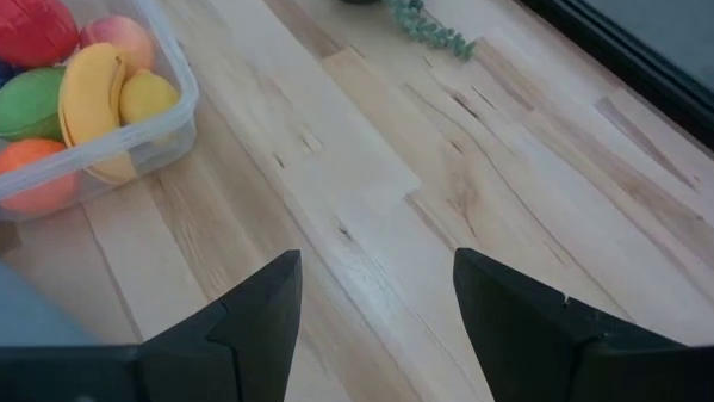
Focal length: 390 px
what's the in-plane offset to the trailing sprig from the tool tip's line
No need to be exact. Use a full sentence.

The planar move that aligns the end effector with the trailing sprig is 7 cm to the right and 8 cm up.

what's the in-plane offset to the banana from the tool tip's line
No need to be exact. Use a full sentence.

The planar move that aligns the end effector with the banana is 17 cm to the left and 4 cm up.

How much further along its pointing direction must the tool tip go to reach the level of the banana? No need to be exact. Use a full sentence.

Only counting the approach direction, the banana is forward of the fingertip plane by 17 cm.

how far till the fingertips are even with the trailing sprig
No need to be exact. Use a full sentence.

In the pointing direction, the distance still to close between the jaws and the trailing sprig is 30 cm.

